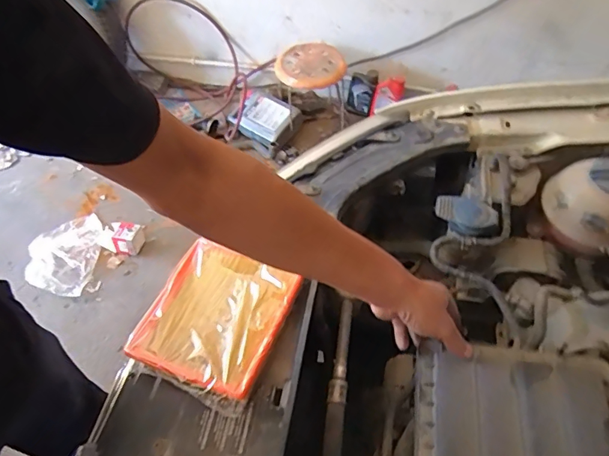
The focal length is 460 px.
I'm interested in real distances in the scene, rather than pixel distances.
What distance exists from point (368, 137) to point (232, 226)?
0.497 meters

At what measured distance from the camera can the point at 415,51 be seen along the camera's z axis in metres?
1.757

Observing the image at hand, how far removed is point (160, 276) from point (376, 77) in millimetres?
1127

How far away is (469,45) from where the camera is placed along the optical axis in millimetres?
1680

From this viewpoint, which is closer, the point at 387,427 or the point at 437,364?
the point at 437,364

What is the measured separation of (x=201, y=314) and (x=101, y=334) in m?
0.980

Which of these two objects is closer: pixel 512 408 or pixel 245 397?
pixel 512 408

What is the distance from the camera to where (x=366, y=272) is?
18.86 inches

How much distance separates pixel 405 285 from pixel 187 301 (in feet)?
1.049

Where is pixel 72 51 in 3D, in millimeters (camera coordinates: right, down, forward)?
(-137, -104, 269)

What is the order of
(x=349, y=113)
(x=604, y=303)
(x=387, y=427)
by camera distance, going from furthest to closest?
(x=349, y=113)
(x=387, y=427)
(x=604, y=303)

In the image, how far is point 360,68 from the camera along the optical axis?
183.2 centimetres

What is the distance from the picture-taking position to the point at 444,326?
0.511m

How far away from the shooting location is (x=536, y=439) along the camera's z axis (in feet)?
1.545

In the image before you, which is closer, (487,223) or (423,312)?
(423,312)

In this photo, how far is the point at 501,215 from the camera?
0.743 meters

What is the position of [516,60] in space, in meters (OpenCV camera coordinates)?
(0.776, -0.614, 1.669)

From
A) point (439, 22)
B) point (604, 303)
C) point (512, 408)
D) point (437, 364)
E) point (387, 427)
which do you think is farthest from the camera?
point (439, 22)

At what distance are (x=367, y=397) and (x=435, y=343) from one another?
45.1 centimetres

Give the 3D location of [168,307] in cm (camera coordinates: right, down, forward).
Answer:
(-19.4, 11.3, 65.1)

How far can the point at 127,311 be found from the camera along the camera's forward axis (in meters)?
1.499

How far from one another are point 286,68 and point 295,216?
1369mm

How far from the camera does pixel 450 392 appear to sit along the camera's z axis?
0.529 m
